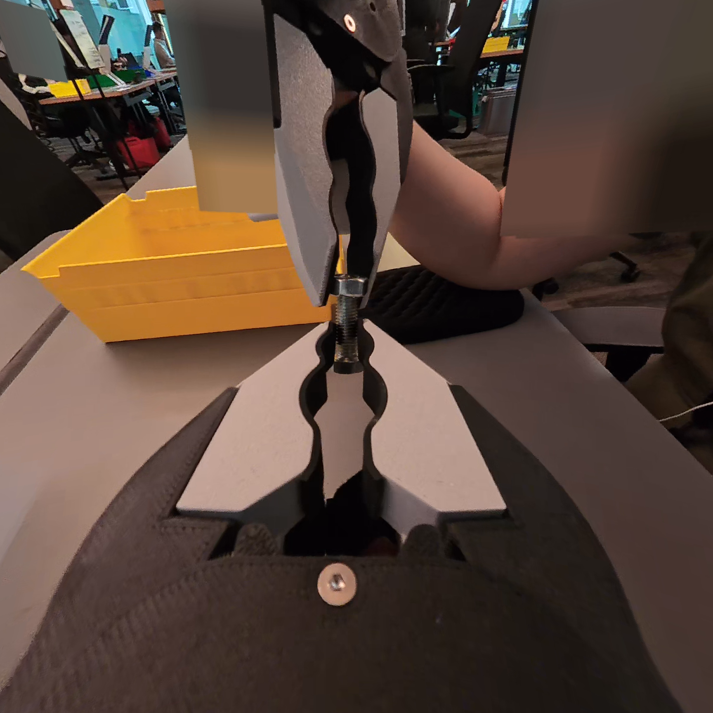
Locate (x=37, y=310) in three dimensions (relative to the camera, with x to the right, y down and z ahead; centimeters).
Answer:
(-42.8, -6.2, 43.6)

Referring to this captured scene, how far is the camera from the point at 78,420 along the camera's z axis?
0.976ft

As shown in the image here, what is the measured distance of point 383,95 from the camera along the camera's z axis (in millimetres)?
153

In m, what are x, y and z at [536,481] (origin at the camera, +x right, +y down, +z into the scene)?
(0.037, 0.026, 0.070)

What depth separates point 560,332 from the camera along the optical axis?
0.344 metres

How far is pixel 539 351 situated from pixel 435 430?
29.1cm

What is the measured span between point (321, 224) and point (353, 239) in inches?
1.12

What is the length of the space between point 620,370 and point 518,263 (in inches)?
13.45

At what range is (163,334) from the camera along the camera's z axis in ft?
1.219

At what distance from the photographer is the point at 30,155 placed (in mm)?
824

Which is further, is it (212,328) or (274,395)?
(212,328)

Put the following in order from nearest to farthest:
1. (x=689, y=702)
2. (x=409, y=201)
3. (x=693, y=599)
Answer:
1. (x=689, y=702)
2. (x=693, y=599)
3. (x=409, y=201)

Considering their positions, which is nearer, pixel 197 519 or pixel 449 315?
pixel 197 519

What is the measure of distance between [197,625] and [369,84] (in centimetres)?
19.6

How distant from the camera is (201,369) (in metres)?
0.337

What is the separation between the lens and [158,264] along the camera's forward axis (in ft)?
0.987

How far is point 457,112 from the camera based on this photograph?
2.092 m
